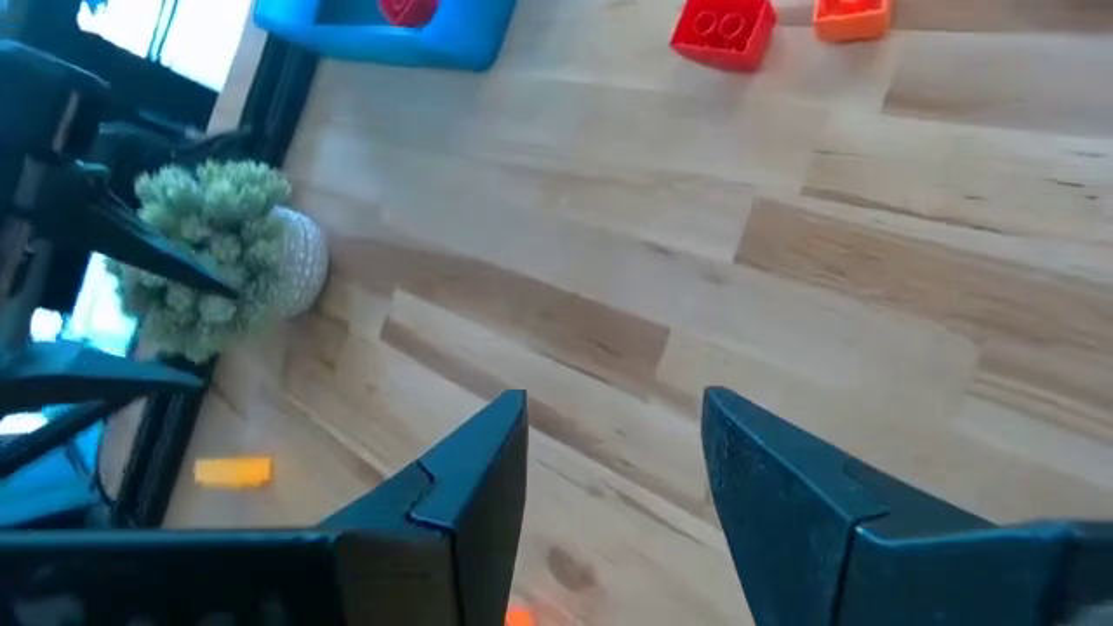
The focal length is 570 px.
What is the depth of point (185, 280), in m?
0.320
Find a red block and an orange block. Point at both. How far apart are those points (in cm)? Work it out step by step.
Red block: at (724, 26), depth ≈ 30.6 cm
Orange block: at (240, 472), depth ≈ 46.7 cm
Gap in the image plane ≈ 45.7 cm
Depth gap = 46.7 - 30.6 = 16.1 cm
Straight-line distance = sqrt(gap in the image plane^2 + depth gap^2) = sqrt(45.7^2 + 16.1^2) = 48.5 cm
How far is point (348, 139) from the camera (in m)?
0.505
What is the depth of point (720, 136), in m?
0.320
